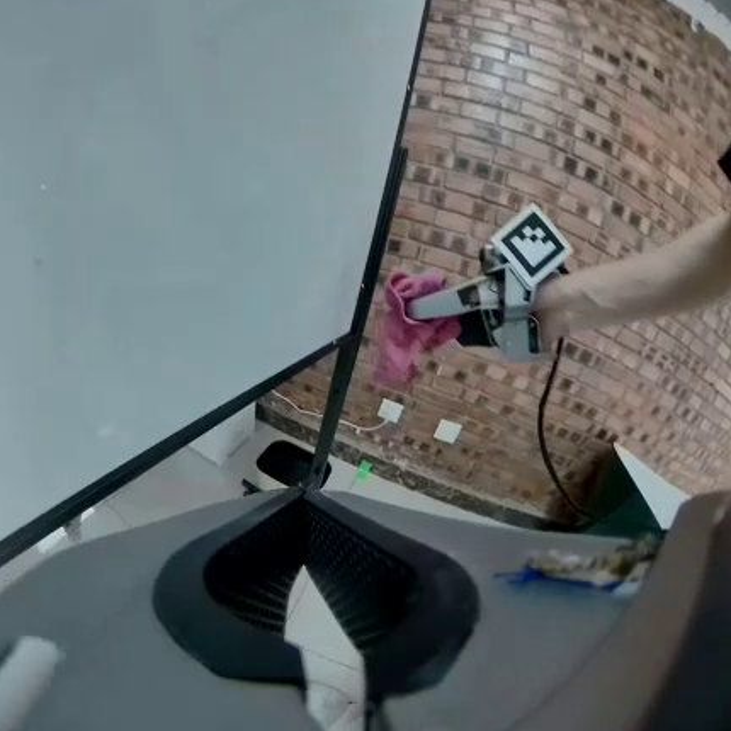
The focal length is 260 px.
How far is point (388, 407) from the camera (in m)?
1.081
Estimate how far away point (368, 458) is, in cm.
121.9
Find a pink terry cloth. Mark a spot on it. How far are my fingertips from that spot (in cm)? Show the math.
Where the fingertips would meet: at (349, 480), depth ≈ 11.0 cm
Pink terry cloth: at (402, 337), depth ≈ 32.3 cm
Ahead = object depth - fingertip depth = 32.3 - 11.0 = 21.3 cm
Right of the fingertips ≈ 8.2 cm
Down from the fingertips ≈ -8.5 cm
Total distance = √(ahead² + right² + down²) = √(21.3² + 8.2² + (-8.5)²) = 24.4 cm
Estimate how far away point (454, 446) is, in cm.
103.3
